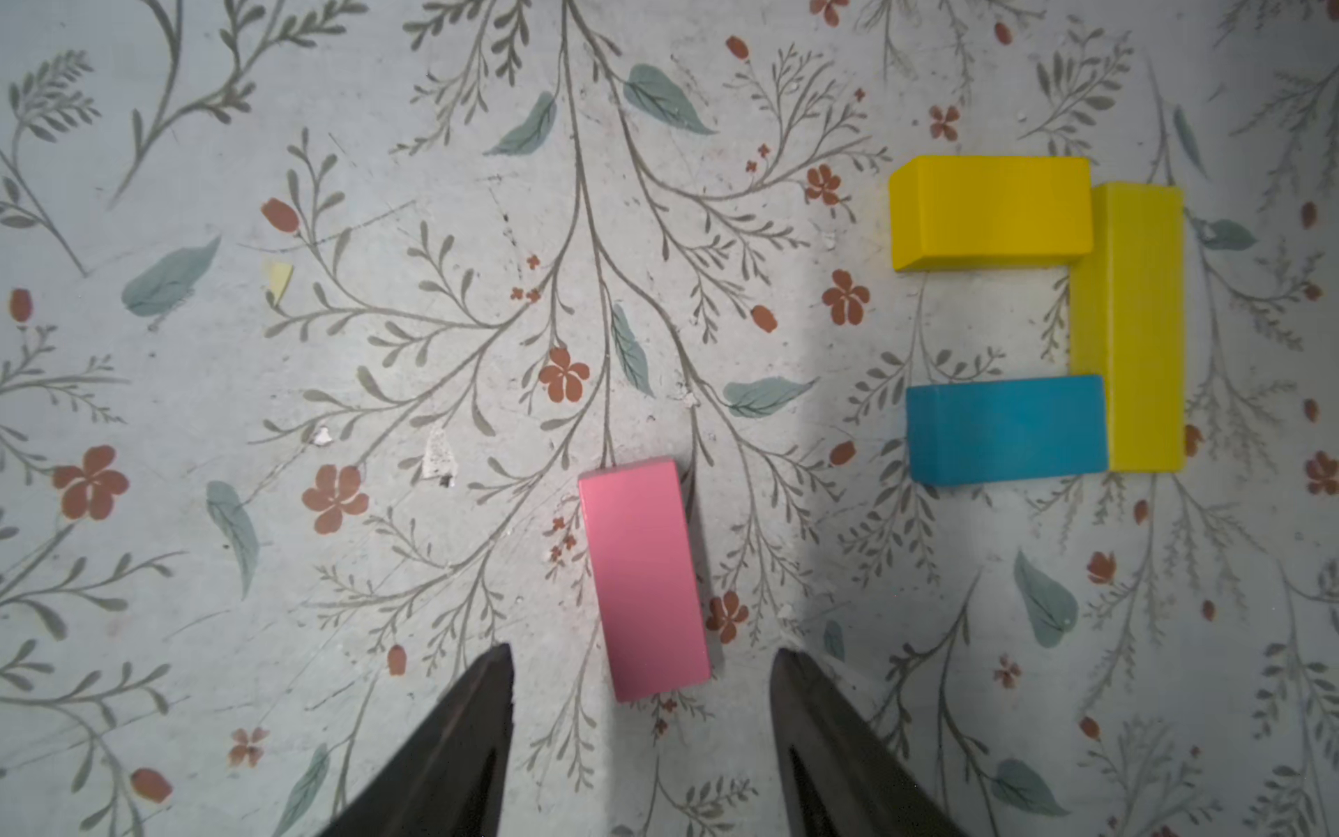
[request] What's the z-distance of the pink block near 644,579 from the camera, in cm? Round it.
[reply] About 13 cm.
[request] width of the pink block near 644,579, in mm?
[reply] Probably around 28 mm.
